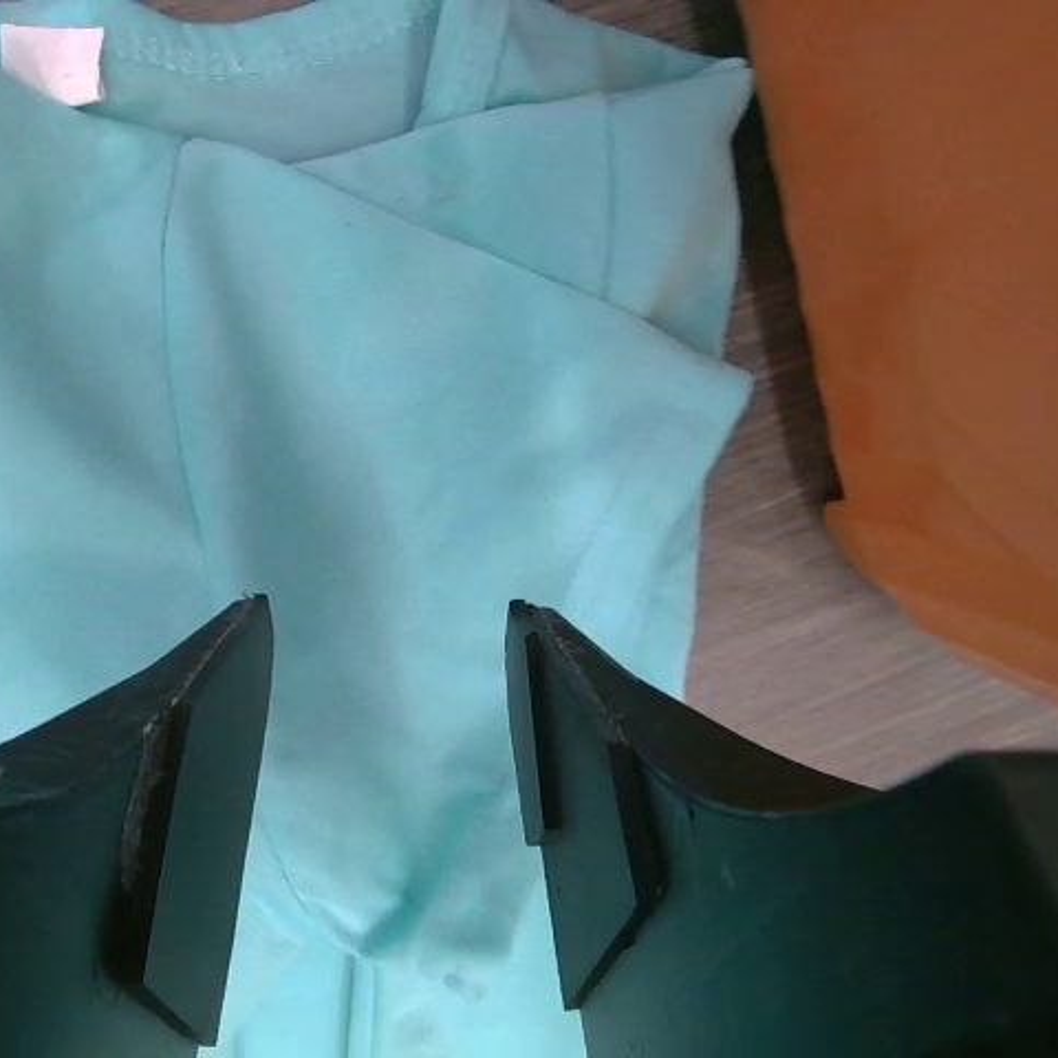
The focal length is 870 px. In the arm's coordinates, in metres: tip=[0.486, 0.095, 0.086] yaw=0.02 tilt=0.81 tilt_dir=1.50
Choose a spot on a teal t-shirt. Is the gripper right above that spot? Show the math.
Teal t-shirt: at (29, 397)
Going straight down, the gripper lands at: (369, 581)
Gap right in the picture ≈ -0.078 m
Gap up in the picture ≈ 0.044 m
Picture right, in the arm's axes = (cos(yaw), sin(yaw)) = (cos(0.02), sin(0.02)) = (1.000, 0.020)
Picture up, in the arm's axes = (-sin(yaw), cos(yaw)) = (-0.020, 1.000)
Move = gap right × picture right + gap up × picture up = -0.078 × (1.000, 0.020) + 0.044 × (-0.020, 1.000) = (-0.079, 0.042) m
New position = tip + move = (0.486, 0.095) + (-0.079, 0.042) = (0.407, 0.137) m
Length of the move = √((-0.079)² + 0.042²) = 0.089 m
Lined up (within 0.02 m)? 0.089 ≥ 0.02, so no
